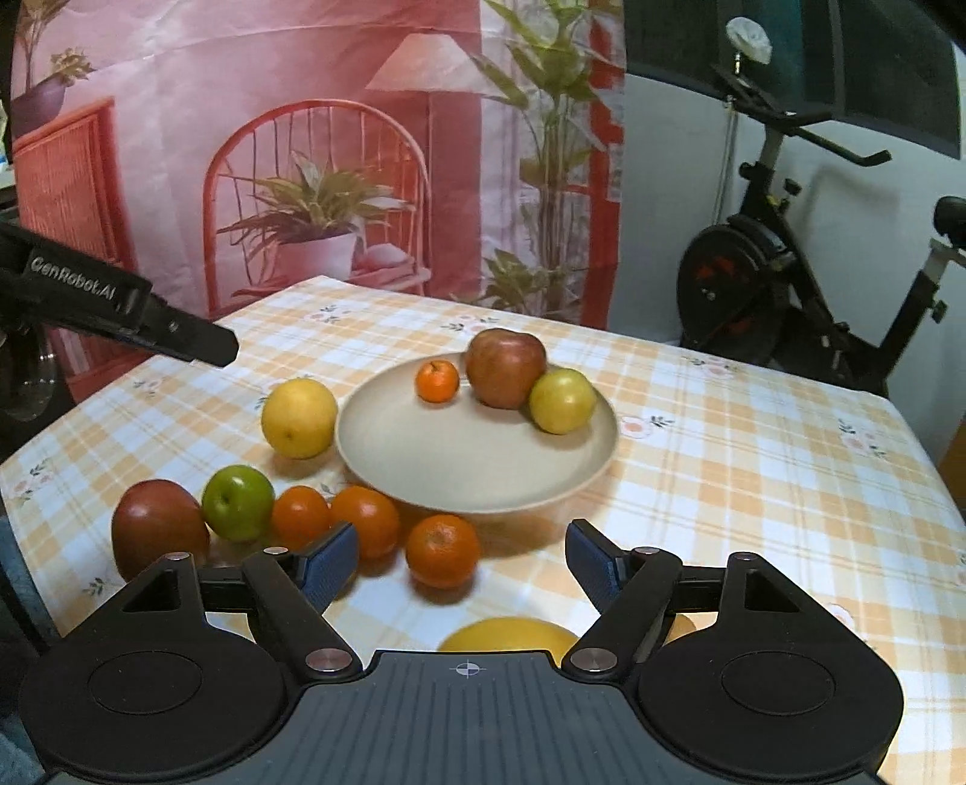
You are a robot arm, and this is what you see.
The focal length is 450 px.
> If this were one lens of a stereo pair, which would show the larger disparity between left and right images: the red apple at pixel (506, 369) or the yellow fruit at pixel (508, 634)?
The yellow fruit.
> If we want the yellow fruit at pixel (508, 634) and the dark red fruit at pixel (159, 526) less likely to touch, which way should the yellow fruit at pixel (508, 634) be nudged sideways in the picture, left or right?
Right.
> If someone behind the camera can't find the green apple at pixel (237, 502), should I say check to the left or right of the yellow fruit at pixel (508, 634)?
Left.
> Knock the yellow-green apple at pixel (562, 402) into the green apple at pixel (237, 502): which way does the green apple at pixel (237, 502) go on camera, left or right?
Left.
